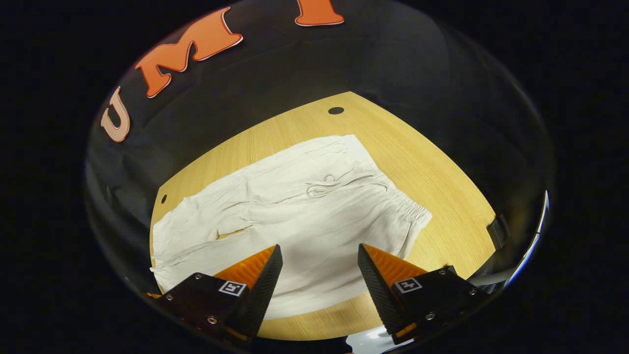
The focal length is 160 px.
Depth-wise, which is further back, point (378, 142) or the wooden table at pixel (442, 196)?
point (378, 142)

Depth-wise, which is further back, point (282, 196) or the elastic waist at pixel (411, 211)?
point (282, 196)

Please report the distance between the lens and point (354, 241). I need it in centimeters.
20.8 centimeters

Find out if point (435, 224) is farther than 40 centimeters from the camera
no

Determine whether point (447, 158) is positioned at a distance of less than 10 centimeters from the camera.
no

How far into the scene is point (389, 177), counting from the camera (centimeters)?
28.1 centimeters

